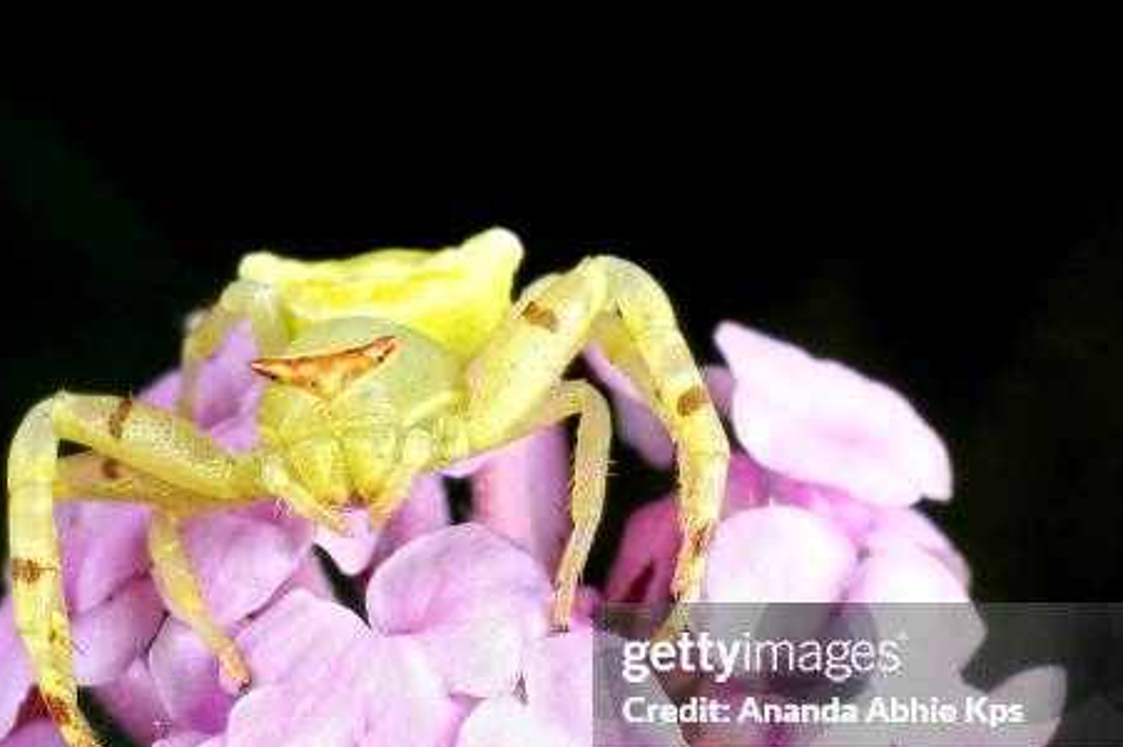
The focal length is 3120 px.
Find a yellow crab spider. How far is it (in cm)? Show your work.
Pixel: (357, 424)
Endpoints: (13, 544), (671, 319)
Span in pixels = √((671 - 13)² + (544 - 319)²) = 695 px
Actual span ≈ 1.6 cm
Distance = focal length · actual span / span in pixels = 3120 · 1.6 / 695 = 7.2 cm
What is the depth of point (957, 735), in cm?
7.2
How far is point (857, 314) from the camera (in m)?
0.093
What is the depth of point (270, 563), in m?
0.071
